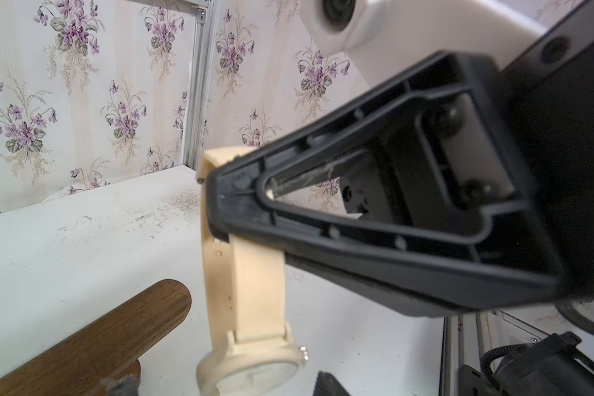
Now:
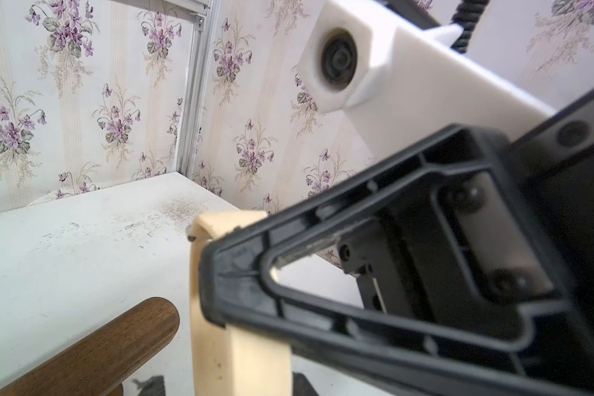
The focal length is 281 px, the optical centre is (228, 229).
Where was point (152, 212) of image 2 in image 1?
[161, 204]
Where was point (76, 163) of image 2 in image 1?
[86, 159]
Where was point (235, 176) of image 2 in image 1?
hidden
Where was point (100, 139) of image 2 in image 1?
[108, 135]
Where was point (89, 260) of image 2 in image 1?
[103, 250]
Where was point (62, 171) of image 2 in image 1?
[74, 167]
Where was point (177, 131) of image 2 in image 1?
[183, 125]
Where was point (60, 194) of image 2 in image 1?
[72, 190]
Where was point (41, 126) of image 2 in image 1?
[52, 124]
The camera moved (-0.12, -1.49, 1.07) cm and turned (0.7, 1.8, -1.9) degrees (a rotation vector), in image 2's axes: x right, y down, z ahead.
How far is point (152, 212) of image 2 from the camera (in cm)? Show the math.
Match in image 1: (161, 204)
Lens distortion: small
Corrected for the turn = (161, 204) rotated by (-0.7, -1.8, 1.9) degrees = (152, 205)
Parallax in y = 205 - 212 = -7 px, too small to triangulate
Depth by eye ≈ 61.7 cm
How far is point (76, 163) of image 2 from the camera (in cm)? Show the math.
Match in image 1: (86, 159)
Lens distortion: small
Corrected for the turn = (86, 159) rotated by (-0.7, -1.8, 1.9) degrees = (78, 157)
Parallax in y = 157 - 163 = -6 px, too small to triangulate
Depth by eye ≈ 61.8 cm
